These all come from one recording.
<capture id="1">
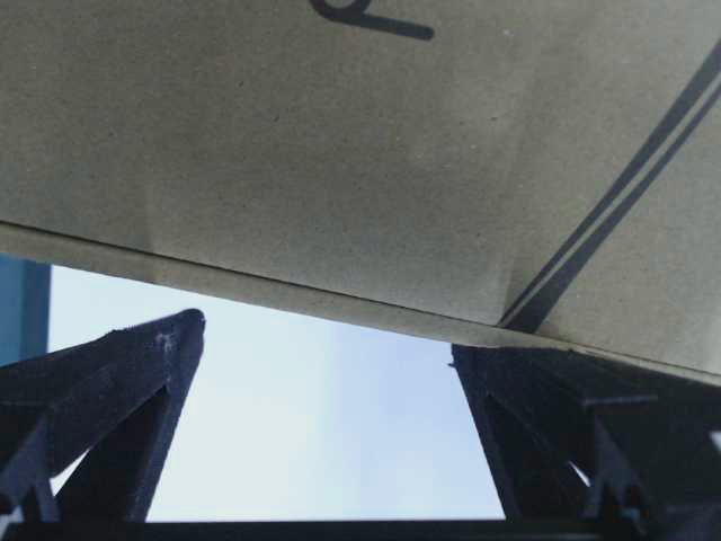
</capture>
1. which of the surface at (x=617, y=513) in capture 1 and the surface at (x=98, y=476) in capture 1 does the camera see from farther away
the surface at (x=98, y=476) in capture 1
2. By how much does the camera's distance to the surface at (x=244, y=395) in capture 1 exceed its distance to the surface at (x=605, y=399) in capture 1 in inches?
roughly 8.0 inches
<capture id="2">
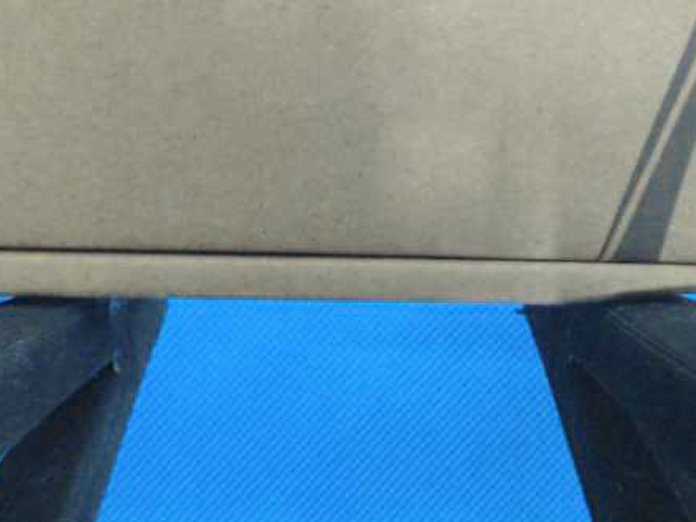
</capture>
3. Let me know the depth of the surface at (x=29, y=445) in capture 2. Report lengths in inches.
roughly 5.4 inches
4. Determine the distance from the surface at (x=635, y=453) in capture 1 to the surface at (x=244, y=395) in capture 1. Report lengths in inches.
roughly 8.9 inches
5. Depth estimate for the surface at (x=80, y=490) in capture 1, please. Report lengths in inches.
roughly 5.0 inches
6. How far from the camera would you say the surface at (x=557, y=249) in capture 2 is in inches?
roughly 5.0 inches
